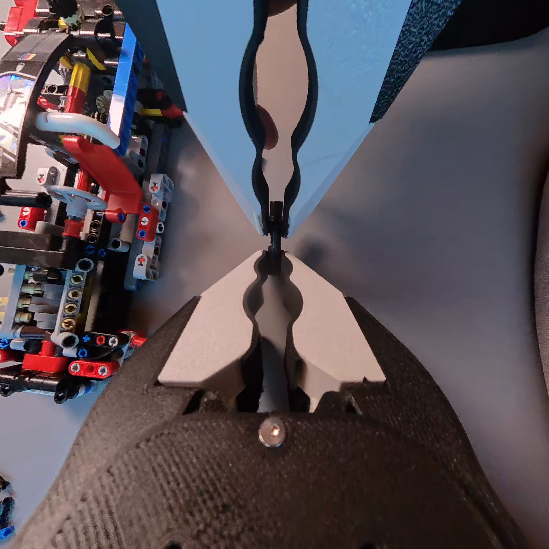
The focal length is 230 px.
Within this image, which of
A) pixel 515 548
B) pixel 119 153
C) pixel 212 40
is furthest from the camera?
pixel 119 153

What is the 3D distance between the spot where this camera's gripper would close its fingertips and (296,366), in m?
0.092

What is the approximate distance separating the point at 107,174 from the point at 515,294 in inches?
10.15

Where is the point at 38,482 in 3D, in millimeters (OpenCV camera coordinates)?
(-150, 132, 146)

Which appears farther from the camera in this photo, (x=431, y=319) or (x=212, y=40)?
(x=431, y=319)

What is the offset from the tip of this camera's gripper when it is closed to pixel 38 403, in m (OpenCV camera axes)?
(-0.156, 0.100, 0.000)

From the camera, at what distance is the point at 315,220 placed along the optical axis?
158 mm

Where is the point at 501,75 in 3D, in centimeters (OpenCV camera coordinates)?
(16.0, -14.0, 16.2)

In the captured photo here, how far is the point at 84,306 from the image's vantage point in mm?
131

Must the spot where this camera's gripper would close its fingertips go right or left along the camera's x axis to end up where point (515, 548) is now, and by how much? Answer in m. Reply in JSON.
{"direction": "right", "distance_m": 0.041}

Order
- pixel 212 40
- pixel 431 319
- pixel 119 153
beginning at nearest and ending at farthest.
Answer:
pixel 212 40, pixel 119 153, pixel 431 319

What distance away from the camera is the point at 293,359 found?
0.072 meters

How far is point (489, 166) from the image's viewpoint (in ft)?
0.509

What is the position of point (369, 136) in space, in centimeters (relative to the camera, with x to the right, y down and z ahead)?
(6.7, -9.8, 16.3)

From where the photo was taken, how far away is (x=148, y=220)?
14.4cm

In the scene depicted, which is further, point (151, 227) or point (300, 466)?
point (151, 227)

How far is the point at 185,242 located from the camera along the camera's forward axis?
6.37 inches

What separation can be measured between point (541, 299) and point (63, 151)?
282 mm

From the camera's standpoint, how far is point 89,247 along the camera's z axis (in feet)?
0.400

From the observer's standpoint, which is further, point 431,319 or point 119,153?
point 431,319

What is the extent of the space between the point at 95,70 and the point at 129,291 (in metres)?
0.139

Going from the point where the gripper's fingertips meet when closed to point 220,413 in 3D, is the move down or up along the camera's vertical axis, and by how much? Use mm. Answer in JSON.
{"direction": "down", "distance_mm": 49}

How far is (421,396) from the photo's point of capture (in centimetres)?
6.1

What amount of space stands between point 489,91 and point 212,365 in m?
0.248

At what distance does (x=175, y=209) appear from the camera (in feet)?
0.543

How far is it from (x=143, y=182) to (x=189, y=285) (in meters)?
0.080

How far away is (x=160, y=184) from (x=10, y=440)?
0.637 feet
